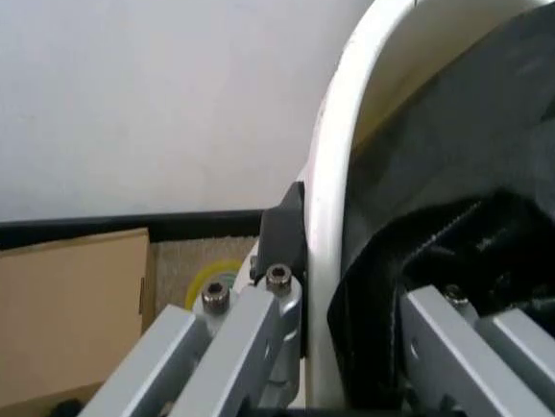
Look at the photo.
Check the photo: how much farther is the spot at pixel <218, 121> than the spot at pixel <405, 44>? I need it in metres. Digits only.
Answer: 0.328
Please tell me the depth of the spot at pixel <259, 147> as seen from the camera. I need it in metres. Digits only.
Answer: 0.504
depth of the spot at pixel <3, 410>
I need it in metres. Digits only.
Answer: 0.378
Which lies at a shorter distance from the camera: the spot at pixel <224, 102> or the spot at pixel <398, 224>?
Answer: spot at pixel <398, 224>
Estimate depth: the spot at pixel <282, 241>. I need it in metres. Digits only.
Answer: 0.099
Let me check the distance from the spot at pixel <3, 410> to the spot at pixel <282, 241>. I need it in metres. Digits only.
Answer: 0.462
